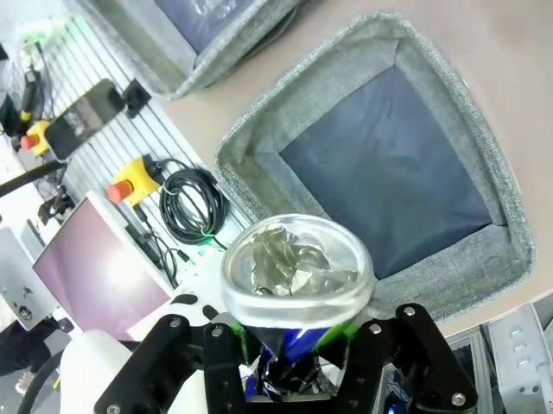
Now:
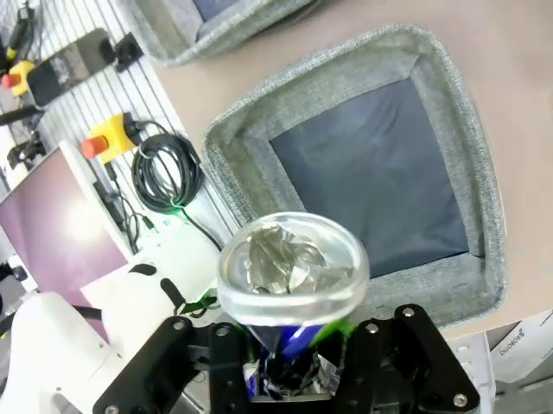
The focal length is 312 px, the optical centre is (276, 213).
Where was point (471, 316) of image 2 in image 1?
[510, 287]
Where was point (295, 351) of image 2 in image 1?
moved
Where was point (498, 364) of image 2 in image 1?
out of view
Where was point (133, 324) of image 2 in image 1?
hidden
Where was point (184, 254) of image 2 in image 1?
hidden
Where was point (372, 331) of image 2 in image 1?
on the gripper
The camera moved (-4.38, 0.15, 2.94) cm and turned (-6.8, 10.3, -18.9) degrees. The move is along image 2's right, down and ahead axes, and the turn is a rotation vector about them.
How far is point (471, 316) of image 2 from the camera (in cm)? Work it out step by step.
Match in image 1: (510, 287)
Lens distortion: too large to triangulate
Estimated depth ~ 26.9 cm
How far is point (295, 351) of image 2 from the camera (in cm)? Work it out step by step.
Match in image 1: it moved, so can't triangulate
Estimated depth ~ 10.8 cm
